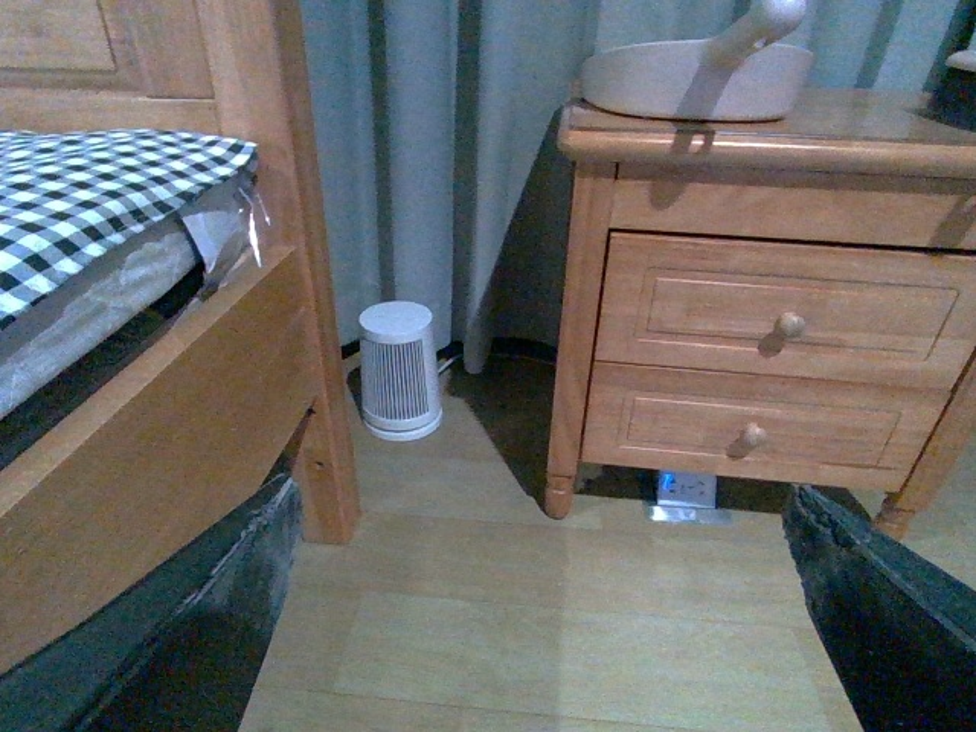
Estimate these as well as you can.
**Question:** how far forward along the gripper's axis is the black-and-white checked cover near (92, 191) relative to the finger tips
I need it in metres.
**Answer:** 0.275

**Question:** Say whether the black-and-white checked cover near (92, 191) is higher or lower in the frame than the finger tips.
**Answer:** higher

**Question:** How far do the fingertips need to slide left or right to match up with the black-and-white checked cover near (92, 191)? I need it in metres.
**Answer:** 0.235 to the left

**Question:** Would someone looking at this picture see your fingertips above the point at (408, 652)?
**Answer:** yes

